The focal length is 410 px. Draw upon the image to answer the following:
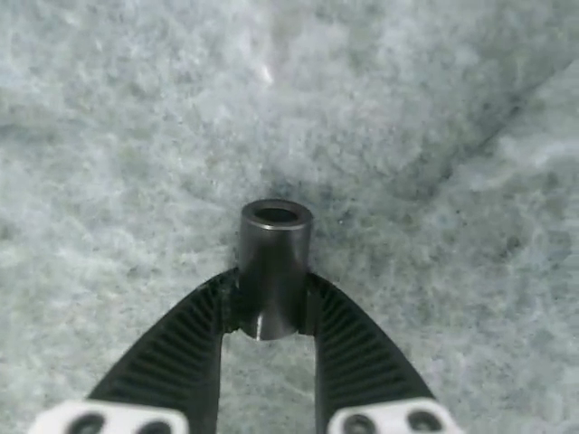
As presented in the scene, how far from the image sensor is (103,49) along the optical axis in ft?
0.345

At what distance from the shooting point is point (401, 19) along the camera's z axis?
10.5 cm

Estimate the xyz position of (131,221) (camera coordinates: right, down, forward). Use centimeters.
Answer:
(-4.8, 0.1, 11.8)

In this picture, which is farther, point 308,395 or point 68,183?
point 308,395

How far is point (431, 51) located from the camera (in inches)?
4.22

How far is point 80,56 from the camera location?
106 mm

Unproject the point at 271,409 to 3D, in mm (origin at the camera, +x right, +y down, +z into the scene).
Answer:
(-9, 64, 137)

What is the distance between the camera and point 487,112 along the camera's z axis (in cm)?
11.2

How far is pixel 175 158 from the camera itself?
0.372 ft

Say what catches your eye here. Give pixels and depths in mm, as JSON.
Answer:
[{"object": "dark sleeve", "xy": [276, 239], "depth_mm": 100}]

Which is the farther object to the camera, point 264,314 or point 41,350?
point 41,350

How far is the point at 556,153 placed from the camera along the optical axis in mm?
115

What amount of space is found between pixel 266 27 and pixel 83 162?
0.202 feet

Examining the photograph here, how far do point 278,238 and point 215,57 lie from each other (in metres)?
0.050

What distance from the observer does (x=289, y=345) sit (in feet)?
0.428

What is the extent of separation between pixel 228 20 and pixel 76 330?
10.2 cm

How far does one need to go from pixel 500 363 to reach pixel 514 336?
0.010 meters

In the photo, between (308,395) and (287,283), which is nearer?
(287,283)
